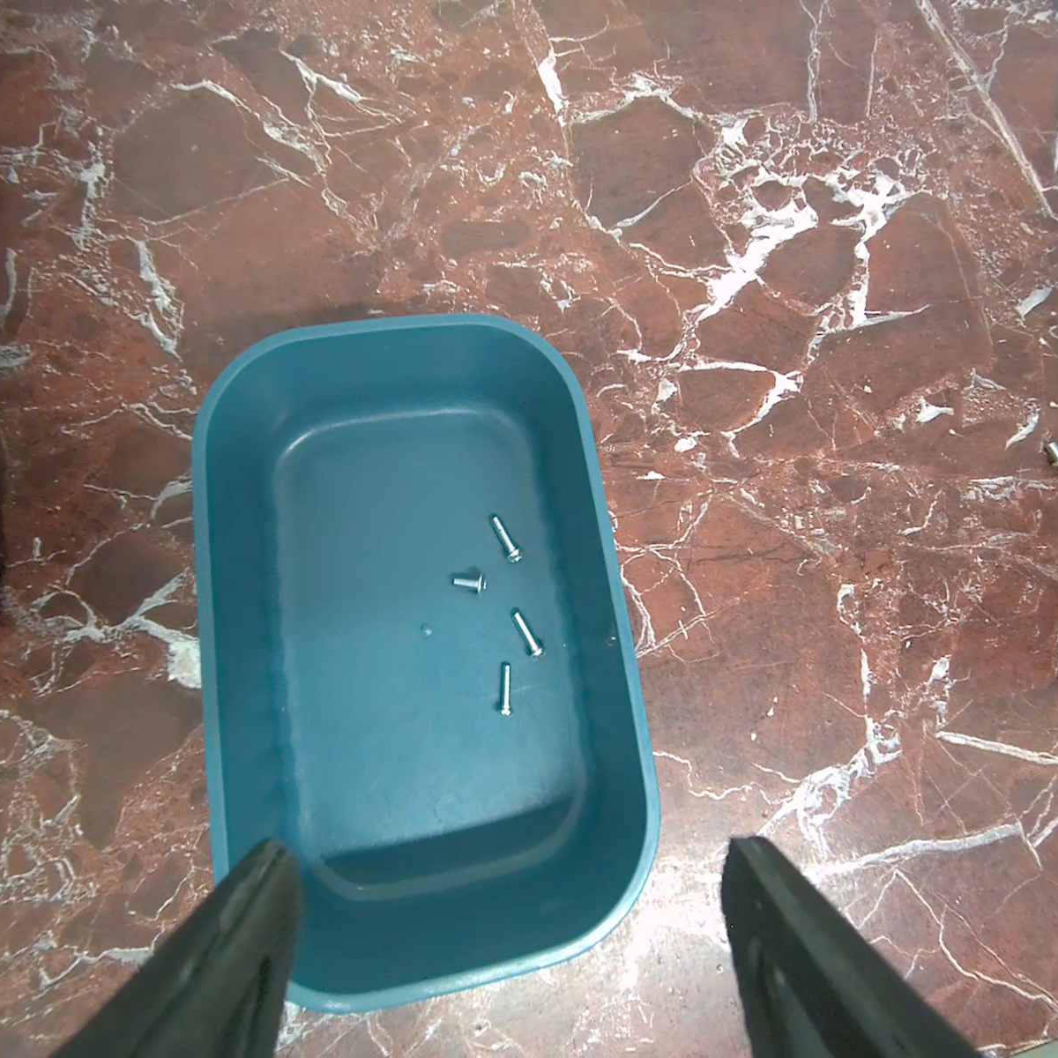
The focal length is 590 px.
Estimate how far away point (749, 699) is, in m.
0.31
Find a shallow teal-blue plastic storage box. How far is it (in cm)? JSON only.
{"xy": [467, 824], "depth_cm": 27.9}
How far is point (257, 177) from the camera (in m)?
0.34
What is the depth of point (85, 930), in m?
0.26
